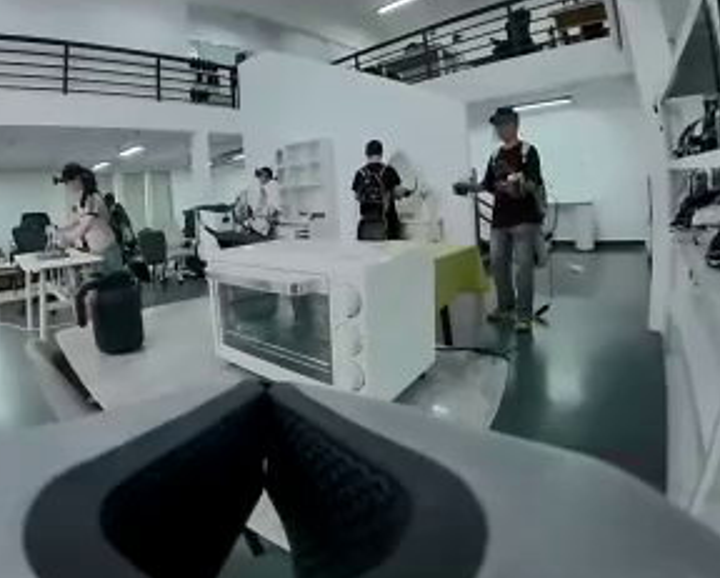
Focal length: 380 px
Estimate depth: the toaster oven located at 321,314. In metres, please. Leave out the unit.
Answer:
0.68
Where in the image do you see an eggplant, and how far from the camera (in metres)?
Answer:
not visible
